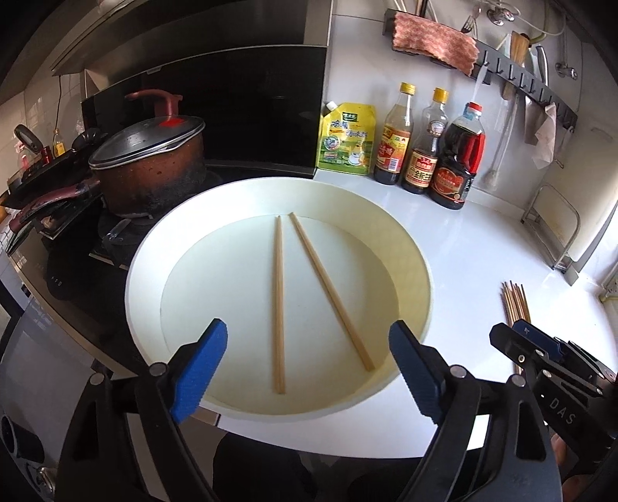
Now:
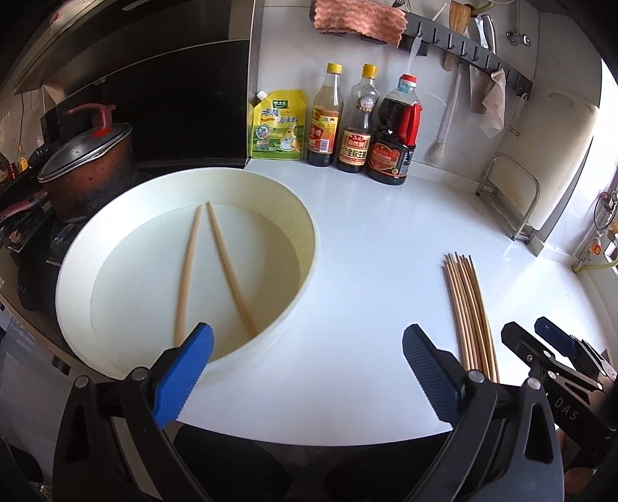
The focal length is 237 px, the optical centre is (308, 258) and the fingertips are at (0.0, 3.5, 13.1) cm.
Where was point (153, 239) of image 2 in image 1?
[234, 247]
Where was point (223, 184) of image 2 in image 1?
[312, 197]
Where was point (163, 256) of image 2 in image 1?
[246, 264]
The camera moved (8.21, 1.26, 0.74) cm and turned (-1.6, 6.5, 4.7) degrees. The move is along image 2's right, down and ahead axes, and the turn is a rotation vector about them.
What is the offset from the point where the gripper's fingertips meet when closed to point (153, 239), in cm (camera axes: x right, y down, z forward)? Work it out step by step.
Match in image 1: (234, 247)
Lens distortion: too large to triangulate
Depth ~ 26.7 cm
Right of the camera ~ -20.8 cm
Down from the camera ~ -2.5 cm
Offset = (right, down, depth) - fingertips = (-20.8, -2.5, 26.7) - (0.0, 3.5, 13.1) = (-20.8, -6.0, 13.6) cm
Would the fingertips close on that exact spot? no
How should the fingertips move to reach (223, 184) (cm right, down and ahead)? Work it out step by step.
Match in image 1: (312, 197)
Lens distortion: too large to triangulate
Depth ~ 31.1 cm
Right of the camera ~ -12.1 cm
Down from the camera ~ -10.7 cm
Offset = (right, down, depth) - fingertips = (-12.1, -10.7, 31.1) - (0.0, 3.5, 13.1) = (-12.1, -14.2, 18.0) cm
Would the fingertips close on that exact spot? no
